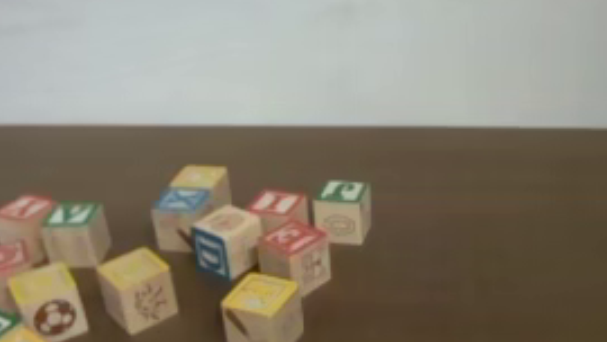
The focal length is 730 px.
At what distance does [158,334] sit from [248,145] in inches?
9.85

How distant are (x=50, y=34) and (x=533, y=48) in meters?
0.41

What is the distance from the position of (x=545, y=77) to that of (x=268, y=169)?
0.24 metres

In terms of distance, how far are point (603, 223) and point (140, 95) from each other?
0.41 meters

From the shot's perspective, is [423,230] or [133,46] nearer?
[423,230]

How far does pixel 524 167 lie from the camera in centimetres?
54.3

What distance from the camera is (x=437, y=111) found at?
24.41 inches

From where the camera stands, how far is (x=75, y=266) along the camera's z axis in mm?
461

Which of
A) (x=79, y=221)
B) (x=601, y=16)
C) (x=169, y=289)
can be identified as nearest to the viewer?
(x=169, y=289)

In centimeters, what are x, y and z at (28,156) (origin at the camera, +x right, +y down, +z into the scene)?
(-22.7, -1.1, 63.0)

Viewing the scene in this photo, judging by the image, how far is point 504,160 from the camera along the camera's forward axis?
0.56 meters

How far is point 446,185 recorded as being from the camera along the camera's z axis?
0.53m

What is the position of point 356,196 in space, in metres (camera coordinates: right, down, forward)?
(0.034, 0.017, 0.455)

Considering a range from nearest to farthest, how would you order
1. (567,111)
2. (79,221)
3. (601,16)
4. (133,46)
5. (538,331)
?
(538,331) < (79,221) < (601,16) < (567,111) < (133,46)

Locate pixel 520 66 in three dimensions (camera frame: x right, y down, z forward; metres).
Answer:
(0.178, -0.085, 0.588)

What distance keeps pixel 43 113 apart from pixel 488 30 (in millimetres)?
405

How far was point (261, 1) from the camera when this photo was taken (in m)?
0.60

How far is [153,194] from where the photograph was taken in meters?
0.55

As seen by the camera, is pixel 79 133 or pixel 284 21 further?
pixel 79 133

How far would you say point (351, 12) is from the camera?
595 millimetres

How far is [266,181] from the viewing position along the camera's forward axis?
21.92 inches

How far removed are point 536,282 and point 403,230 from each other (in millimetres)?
98

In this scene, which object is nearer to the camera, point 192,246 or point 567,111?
point 192,246
